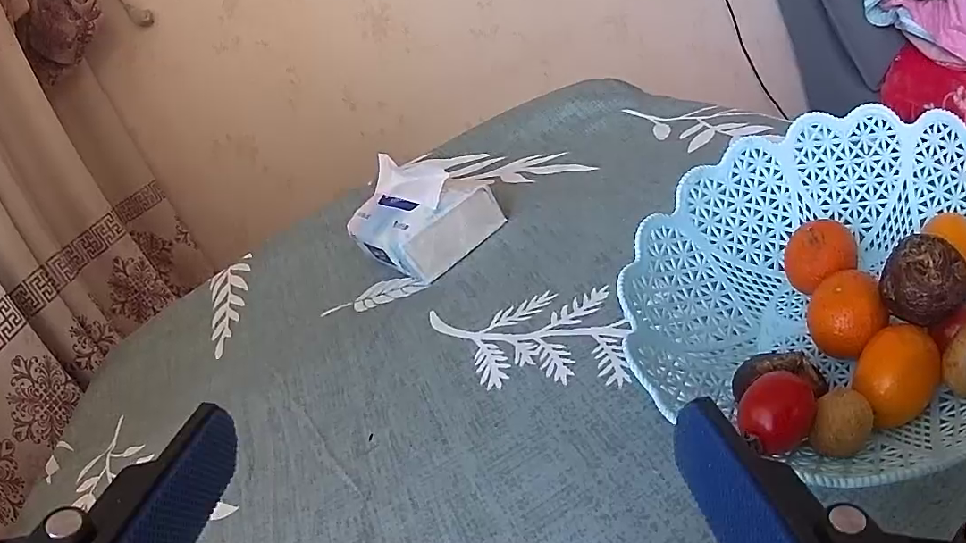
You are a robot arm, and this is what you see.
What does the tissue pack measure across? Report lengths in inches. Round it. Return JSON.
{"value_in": 3}
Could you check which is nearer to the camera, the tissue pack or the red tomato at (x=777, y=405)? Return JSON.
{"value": "red tomato"}
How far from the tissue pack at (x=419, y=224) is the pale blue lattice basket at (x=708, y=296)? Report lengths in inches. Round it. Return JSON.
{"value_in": 9}
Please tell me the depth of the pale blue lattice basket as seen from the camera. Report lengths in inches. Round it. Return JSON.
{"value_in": 10}
